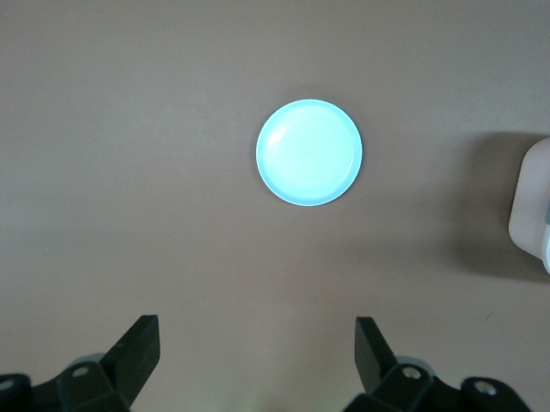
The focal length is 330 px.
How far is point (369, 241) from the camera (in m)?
0.62
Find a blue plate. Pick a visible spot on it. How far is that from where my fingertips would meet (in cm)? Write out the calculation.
Where the fingertips would meet: at (256, 335), depth ≈ 16.4 cm
Blue plate: at (308, 149), depth ≈ 59.6 cm
Ahead = object depth − fingertip depth = 59.6 − 16.4 = 43.2 cm
Right of the fingertips ≈ 6.5 cm
Down from the fingertips ≈ -16.9 cm
Straight-line distance = √(ahead² + right² + down²) = √(43.2² + 6.5² + (-16.9)²) = 46.8 cm
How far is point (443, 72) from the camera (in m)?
0.56
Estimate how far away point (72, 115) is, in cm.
63.3
